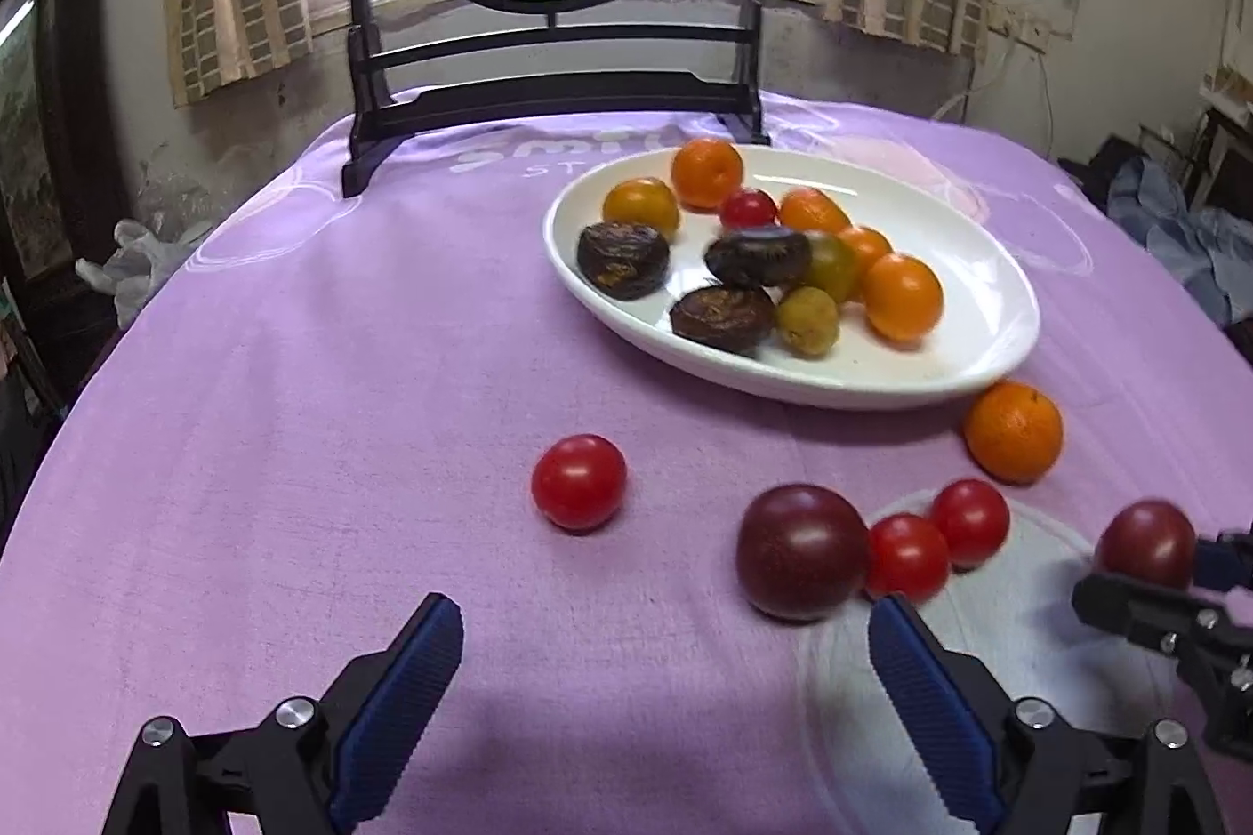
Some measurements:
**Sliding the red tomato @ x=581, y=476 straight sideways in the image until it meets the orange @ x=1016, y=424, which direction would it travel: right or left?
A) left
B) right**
B) right

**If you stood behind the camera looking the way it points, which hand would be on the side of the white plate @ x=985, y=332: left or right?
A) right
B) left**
A) right

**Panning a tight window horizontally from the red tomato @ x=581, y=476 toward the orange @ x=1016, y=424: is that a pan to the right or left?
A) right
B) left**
A) right

